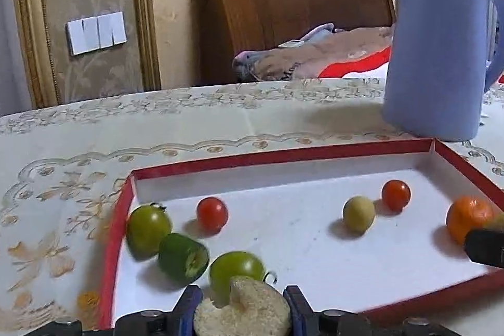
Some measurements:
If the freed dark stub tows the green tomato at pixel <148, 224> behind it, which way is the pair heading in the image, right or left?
Right.
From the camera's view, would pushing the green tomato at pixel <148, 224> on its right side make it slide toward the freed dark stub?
No.
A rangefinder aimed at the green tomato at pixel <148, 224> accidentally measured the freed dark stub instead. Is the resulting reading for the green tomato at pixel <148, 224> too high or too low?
Too low.
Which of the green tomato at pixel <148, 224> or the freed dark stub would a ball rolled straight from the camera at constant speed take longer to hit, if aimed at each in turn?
The green tomato.
